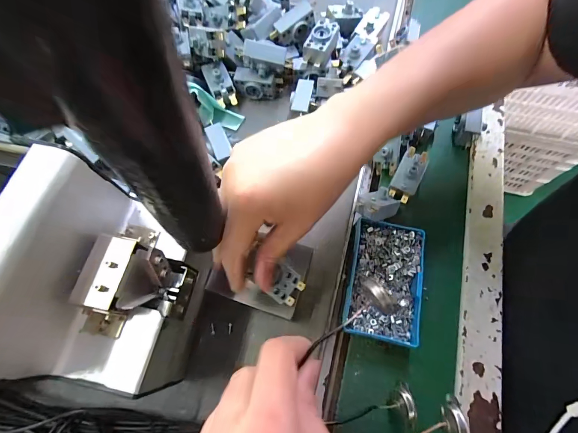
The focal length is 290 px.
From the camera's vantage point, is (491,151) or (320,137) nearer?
(320,137)

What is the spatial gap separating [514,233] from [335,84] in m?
0.244

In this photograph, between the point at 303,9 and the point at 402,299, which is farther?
the point at 303,9

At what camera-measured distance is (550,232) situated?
283 millimetres

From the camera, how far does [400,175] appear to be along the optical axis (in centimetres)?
32.8

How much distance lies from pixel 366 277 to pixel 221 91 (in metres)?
0.265

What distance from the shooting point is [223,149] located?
0.310 meters

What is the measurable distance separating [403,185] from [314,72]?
167 mm

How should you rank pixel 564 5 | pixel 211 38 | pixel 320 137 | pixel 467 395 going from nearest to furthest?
pixel 320 137 → pixel 564 5 → pixel 467 395 → pixel 211 38

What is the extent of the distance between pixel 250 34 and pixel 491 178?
1.077 feet

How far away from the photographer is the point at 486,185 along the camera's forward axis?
34.3 cm

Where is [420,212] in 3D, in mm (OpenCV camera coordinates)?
(152, -5, 342)

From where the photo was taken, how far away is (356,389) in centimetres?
26.8

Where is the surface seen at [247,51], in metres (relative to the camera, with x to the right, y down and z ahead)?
(-0.046, -0.181, 0.322)

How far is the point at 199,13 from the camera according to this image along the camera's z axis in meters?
0.354

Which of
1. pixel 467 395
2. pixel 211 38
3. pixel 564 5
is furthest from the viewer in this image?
pixel 211 38

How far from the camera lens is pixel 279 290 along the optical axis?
0.234 m

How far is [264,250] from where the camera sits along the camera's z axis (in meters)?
0.207

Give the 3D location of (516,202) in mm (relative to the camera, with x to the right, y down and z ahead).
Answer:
(822, -50, 1064)

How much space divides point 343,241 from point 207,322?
0.152 metres

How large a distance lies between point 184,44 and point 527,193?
1.222 meters

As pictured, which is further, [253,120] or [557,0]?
[253,120]

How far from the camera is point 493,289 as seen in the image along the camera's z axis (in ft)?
0.986
